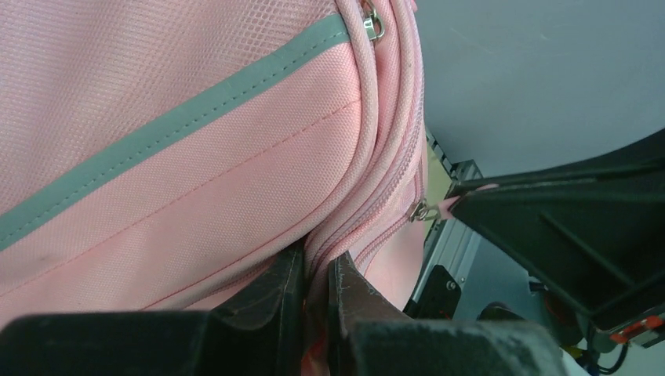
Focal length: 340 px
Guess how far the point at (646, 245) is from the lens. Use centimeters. From where the picture was taken, the point at (646, 245) is about 14.3 cm away.
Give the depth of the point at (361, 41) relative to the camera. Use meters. The point at (361, 41) has a depth from the camera of 0.108 m.
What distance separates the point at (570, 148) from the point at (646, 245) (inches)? The vector from the point at (570, 148) to the point at (646, 245) has a length of 15.4 in.
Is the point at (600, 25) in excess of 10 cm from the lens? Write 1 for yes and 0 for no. 1
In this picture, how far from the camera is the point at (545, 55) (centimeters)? Looking through the camera, the point at (545, 55) is about 40.1 cm away.
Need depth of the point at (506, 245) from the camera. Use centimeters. The estimated depth of the point at (506, 245) from the camera is 15.4 cm.
